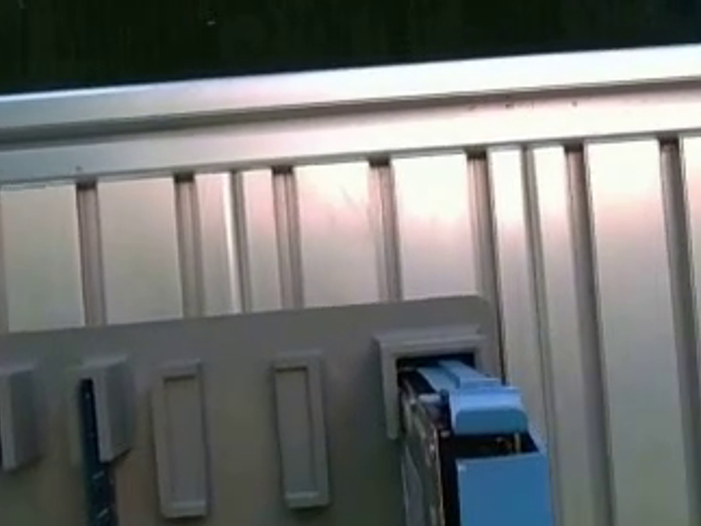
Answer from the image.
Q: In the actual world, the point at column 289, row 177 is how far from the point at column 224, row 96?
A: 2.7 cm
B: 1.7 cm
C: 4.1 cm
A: C
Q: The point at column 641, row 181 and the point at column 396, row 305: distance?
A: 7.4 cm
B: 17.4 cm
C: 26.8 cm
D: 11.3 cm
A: D
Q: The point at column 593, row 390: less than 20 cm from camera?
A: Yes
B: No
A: B
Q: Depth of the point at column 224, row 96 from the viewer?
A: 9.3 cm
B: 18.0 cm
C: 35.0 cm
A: C
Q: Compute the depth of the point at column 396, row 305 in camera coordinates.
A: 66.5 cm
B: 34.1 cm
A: B
